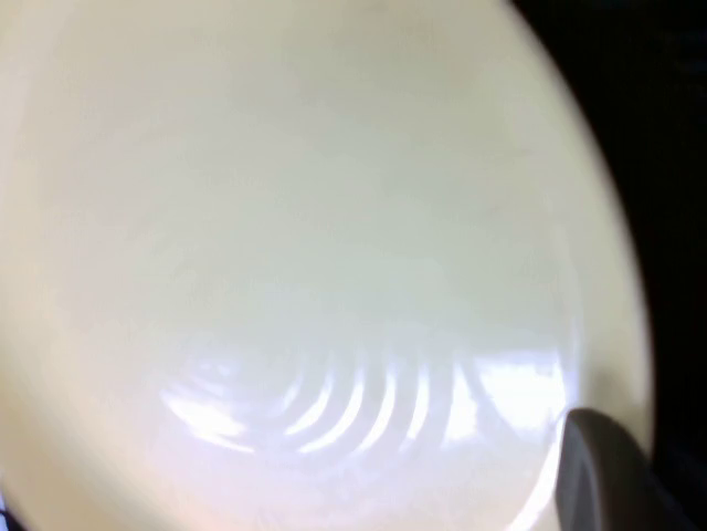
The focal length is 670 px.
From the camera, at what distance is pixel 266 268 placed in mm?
155

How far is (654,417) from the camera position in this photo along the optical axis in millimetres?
113

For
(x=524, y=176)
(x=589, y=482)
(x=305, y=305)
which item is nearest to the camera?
(x=589, y=482)

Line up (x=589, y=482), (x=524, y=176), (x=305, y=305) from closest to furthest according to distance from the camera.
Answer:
(x=589, y=482), (x=524, y=176), (x=305, y=305)

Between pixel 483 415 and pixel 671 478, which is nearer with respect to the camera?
pixel 671 478

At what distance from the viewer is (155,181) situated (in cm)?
16.2

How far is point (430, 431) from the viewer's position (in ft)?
0.480

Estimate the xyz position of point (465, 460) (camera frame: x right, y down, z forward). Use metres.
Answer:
(0.024, 0.039, 0.144)

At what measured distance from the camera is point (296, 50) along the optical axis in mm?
132

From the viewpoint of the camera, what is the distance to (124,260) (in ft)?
0.578

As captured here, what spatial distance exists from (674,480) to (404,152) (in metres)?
0.072

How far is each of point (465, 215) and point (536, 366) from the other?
0.033 m

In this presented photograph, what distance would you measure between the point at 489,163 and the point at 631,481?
0.060m

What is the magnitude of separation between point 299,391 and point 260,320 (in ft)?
0.064

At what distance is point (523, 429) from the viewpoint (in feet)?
0.444

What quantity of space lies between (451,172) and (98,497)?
0.155 meters

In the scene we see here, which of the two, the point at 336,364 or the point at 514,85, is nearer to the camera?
the point at 514,85

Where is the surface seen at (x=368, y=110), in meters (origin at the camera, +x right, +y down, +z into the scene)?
(0.003, -0.033, 0.130)

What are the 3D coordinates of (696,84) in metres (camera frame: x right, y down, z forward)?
(0.053, -0.030, 0.103)

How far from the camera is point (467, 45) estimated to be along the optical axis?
0.384 feet

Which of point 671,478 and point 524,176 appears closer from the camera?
point 671,478

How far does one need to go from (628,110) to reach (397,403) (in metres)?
0.076

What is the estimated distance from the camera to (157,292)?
174mm
